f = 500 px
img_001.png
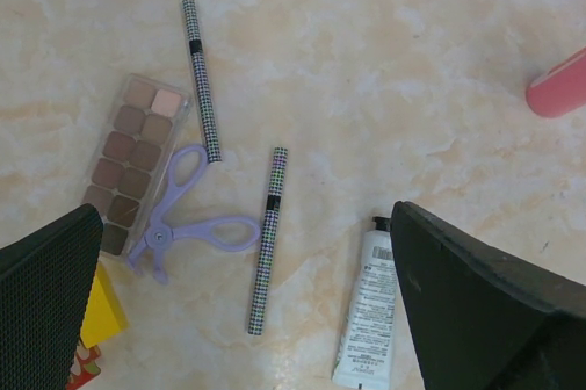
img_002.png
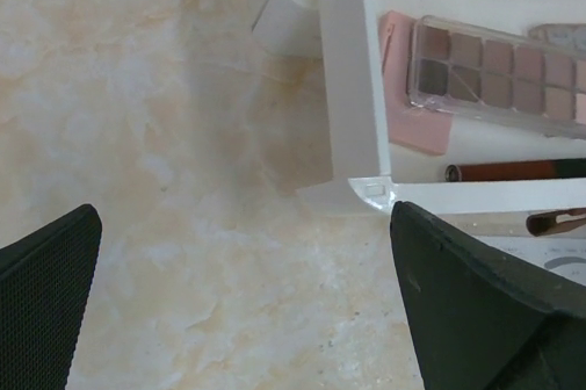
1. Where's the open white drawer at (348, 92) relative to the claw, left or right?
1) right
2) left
1
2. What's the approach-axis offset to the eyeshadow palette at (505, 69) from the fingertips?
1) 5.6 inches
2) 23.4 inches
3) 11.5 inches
1
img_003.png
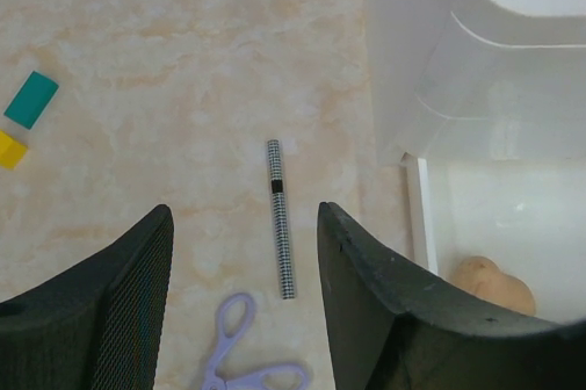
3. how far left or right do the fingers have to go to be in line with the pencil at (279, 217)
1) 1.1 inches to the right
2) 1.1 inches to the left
1
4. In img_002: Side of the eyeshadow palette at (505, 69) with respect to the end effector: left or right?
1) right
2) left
1
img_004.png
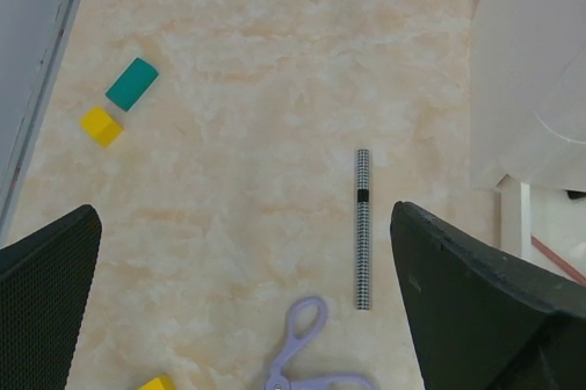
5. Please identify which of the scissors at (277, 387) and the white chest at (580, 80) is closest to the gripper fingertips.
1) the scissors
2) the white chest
2
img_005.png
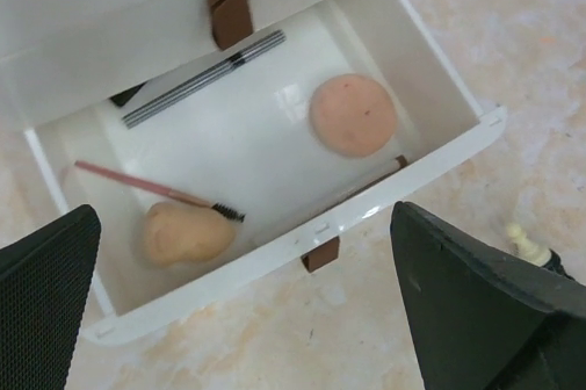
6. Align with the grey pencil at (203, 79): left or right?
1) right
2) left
2
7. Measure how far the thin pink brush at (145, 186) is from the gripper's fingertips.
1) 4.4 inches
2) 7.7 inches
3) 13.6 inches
2
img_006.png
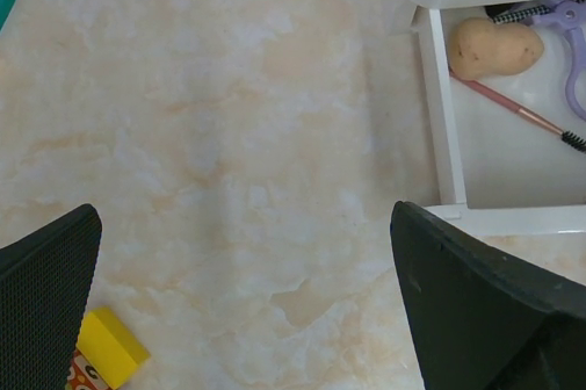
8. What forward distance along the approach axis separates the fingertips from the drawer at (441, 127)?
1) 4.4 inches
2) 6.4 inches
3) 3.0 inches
1
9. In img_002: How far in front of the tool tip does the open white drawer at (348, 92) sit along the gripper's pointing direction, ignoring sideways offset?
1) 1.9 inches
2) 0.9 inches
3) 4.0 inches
3
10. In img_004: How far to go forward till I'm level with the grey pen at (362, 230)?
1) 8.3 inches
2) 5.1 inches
2
